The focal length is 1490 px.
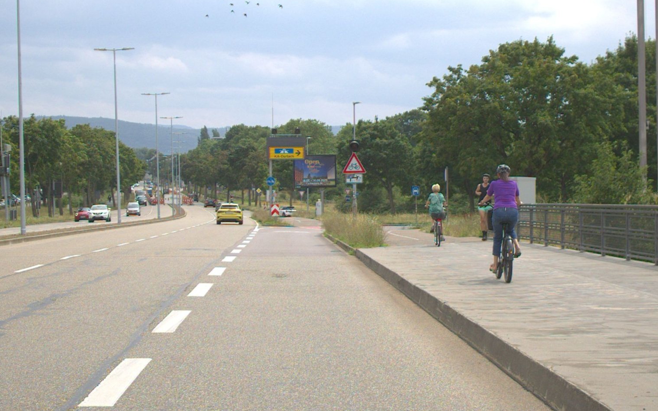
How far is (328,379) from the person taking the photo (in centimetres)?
1256

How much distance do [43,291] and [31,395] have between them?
11.1m

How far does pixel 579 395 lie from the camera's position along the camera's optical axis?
10360 millimetres

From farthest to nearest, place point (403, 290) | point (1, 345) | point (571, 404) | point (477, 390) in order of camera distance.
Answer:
point (403, 290)
point (1, 345)
point (477, 390)
point (571, 404)

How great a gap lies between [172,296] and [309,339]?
6175 mm

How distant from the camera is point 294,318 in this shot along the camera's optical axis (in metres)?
18.6

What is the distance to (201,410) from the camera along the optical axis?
10.7 meters

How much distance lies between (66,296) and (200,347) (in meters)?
6.62

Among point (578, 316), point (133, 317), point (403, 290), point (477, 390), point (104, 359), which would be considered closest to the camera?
point (477, 390)

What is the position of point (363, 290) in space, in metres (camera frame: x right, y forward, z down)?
(0.56, 23.58, 1.33)

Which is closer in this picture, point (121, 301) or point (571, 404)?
point (571, 404)

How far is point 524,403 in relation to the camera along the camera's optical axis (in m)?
11.2

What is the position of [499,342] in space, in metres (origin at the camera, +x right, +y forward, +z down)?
(1.64, 14.37, 1.31)

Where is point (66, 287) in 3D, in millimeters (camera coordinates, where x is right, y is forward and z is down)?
(-4096, 23124, 1267)

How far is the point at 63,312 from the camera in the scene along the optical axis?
61.8ft

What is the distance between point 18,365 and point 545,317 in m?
5.88

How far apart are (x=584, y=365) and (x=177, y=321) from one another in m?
7.16

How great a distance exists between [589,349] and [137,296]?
10.1m

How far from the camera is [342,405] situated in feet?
36.4

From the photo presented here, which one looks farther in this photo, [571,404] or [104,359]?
[104,359]

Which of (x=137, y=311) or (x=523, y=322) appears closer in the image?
(x=523, y=322)

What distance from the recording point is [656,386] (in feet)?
34.3

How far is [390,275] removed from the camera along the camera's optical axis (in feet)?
91.2
